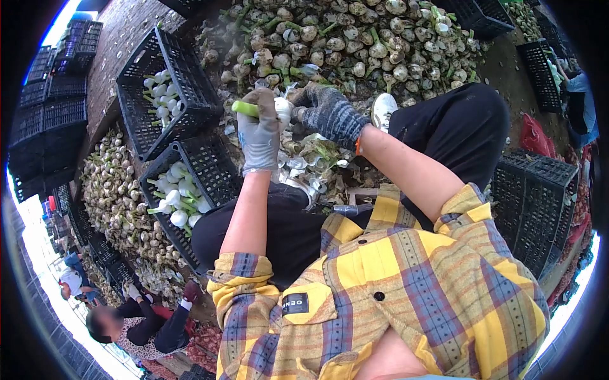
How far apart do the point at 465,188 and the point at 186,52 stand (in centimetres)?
97.9

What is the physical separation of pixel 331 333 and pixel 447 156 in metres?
0.334

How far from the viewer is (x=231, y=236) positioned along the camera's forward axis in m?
0.277

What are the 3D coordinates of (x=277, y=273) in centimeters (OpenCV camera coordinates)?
(-5.2, 15.6, 33.2)

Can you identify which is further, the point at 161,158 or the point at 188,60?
the point at 188,60

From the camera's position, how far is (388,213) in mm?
329

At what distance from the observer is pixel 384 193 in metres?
0.368

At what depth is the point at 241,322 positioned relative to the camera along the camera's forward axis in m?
0.199

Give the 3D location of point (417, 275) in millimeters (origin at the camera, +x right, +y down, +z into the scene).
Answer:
(123, 97, 175)

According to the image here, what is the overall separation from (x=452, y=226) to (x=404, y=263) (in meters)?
0.089

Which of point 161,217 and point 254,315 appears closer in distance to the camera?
point 254,315

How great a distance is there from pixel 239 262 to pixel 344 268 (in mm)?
149

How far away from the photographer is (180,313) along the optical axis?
3.058ft

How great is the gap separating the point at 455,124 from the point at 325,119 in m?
0.240

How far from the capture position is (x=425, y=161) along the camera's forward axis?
22.4 cm

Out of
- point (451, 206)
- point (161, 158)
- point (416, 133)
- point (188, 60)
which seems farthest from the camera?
point (188, 60)

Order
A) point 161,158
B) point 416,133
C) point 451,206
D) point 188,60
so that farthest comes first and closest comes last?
point 188,60 > point 161,158 > point 416,133 > point 451,206

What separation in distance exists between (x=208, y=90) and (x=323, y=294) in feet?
2.465

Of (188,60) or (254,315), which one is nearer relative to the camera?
(254,315)

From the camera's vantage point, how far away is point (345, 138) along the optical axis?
0.248m

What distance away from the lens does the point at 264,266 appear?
0.282m

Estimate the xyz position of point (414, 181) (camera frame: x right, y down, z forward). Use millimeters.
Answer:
(145, -9, 235)

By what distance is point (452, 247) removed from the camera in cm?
15.9
